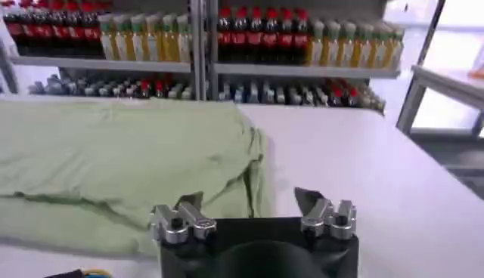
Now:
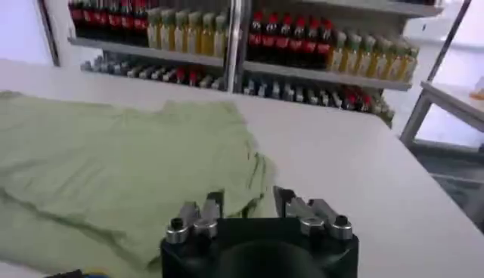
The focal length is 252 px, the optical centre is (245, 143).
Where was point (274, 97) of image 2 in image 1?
[254, 101]
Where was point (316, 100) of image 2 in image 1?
[299, 98]
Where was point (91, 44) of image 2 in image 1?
[37, 62]
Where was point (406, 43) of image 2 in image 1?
[389, 26]
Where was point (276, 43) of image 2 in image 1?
[248, 40]
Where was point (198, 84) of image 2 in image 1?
[167, 95]
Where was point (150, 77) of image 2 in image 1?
[111, 92]
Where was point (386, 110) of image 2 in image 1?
[376, 101]
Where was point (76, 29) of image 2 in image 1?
[17, 46]
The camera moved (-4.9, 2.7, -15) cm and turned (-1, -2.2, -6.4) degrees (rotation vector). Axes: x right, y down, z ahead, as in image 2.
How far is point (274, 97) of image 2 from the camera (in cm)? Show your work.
In image 1: (254, 101)
Lens distortion: small
Corrected for the turn = (254, 101) rotated by (1, 2.2, 6.4) degrees = (269, 98)
Shift in x = 269 - 274 = -5 px, too small to triangulate
Depth by eye ~ 139.6 cm
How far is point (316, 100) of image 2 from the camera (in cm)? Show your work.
In image 1: (299, 98)
Lens distortion: small
Corrected for the turn = (299, 98) rotated by (1, 2.2, 6.4) degrees = (314, 100)
Shift in x = 314 - 316 = -2 px, too small to triangulate
Depth by eye ~ 139.5 cm
